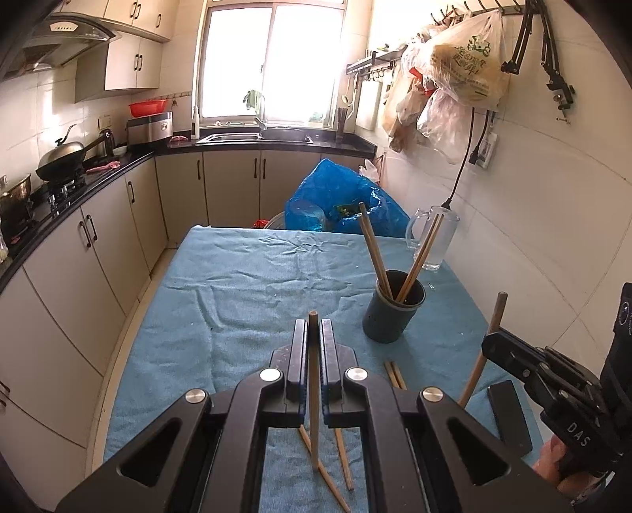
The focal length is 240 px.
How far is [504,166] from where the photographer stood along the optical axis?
18.48 inches

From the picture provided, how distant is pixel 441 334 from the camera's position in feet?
1.344

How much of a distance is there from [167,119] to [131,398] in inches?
62.64

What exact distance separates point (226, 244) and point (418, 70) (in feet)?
2.417

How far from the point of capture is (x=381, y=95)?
1196mm

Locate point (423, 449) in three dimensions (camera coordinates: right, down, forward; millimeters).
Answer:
(34, 57, 53)

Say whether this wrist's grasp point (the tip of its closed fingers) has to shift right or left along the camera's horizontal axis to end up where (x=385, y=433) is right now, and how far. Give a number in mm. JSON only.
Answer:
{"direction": "right", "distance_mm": 20}

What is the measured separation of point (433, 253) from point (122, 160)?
63.18 inches

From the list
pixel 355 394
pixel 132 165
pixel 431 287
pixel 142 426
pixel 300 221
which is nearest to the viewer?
pixel 355 394

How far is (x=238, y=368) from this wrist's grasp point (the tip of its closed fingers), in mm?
243

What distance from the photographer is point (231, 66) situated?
1.397m

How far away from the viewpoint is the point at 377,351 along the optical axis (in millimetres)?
371

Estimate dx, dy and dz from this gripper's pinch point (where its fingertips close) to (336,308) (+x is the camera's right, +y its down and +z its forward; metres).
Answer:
(0.041, 0.046, 0.308)

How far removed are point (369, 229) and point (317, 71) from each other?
193.6cm

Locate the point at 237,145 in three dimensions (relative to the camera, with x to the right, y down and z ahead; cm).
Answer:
(-45.7, -71.1, 127.2)

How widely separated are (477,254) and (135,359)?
0.852 m

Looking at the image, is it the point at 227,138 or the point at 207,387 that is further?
the point at 227,138

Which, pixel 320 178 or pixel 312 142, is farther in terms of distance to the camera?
pixel 312 142

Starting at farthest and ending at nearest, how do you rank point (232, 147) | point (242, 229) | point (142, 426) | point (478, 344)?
point (232, 147) > point (242, 229) > point (478, 344) > point (142, 426)

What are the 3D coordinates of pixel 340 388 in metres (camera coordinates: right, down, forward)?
(0.009, 0.041, 0.073)

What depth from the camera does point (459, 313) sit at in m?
0.458

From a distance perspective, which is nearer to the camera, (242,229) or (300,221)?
(242,229)

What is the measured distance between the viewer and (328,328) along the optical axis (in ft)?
0.362

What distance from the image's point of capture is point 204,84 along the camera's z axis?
1.453m

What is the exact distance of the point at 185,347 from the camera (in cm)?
32.2

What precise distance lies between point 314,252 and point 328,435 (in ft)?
1.316

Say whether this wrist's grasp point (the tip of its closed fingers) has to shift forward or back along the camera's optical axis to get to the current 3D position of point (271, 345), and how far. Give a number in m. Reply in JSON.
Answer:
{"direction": "forward", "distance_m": 0.227}
